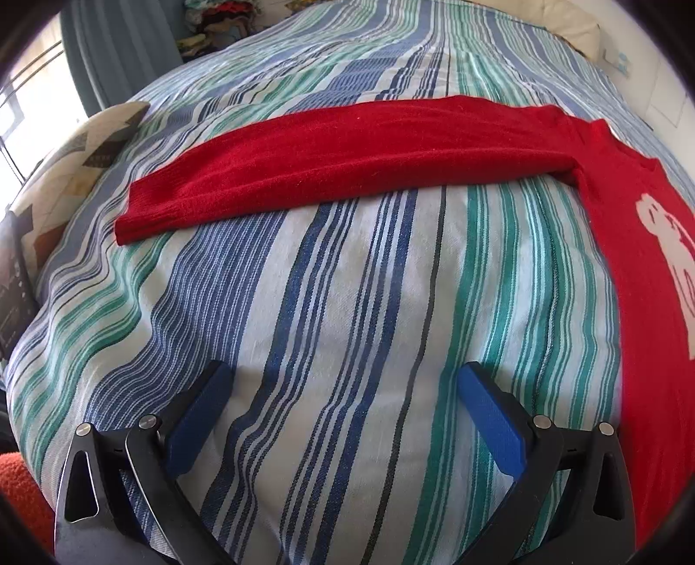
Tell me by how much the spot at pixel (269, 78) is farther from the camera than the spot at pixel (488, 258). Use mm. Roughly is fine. 152mm.
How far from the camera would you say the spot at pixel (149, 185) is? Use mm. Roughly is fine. 142mm.
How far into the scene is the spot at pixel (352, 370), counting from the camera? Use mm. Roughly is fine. 89mm.
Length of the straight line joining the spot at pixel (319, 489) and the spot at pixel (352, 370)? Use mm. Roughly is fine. 43mm.
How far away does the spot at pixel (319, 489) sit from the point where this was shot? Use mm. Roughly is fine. 68mm.
